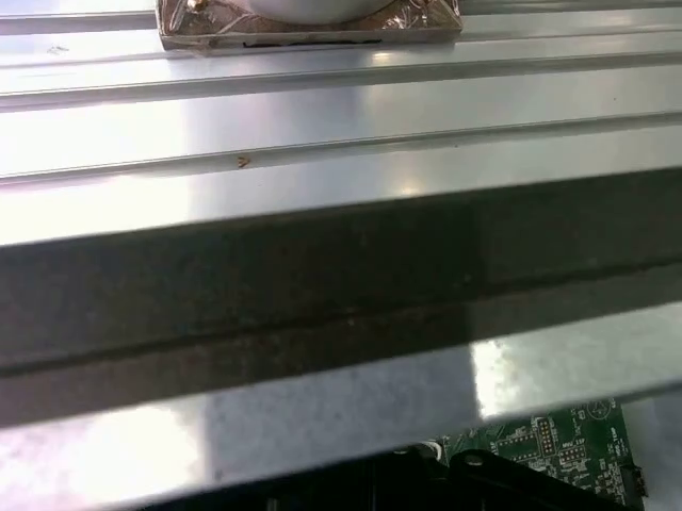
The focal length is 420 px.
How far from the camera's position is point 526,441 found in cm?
18.7

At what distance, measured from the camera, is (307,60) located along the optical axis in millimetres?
221

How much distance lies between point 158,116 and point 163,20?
47 mm

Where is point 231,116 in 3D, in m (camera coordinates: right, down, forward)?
(-0.053, -0.071, 0.209)

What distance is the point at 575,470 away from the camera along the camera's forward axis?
18.9cm

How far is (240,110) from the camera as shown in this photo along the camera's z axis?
0.690 ft

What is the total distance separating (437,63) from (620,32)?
0.126 meters

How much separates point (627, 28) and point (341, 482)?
311 millimetres

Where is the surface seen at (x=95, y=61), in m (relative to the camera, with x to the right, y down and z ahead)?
(-0.118, -0.097, 0.203)

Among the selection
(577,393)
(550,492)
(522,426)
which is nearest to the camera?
(577,393)

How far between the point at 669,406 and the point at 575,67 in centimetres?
19.3

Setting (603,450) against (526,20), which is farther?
(526,20)

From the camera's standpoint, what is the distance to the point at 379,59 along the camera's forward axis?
22.9 cm

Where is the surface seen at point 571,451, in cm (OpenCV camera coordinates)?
(10.6, 8.7, 19.0)

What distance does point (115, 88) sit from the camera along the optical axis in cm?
20.1

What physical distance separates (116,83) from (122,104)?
0.039ft

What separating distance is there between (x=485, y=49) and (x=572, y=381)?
0.252m

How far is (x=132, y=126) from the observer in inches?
7.85

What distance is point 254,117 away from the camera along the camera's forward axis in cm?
21.1

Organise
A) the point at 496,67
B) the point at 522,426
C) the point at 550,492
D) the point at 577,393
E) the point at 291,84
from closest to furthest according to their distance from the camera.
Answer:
1. the point at 577,393
2. the point at 550,492
3. the point at 522,426
4. the point at 291,84
5. the point at 496,67

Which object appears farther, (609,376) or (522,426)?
(522,426)

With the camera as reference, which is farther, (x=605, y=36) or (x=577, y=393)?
(x=605, y=36)

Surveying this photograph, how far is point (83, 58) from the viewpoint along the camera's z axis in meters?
0.203
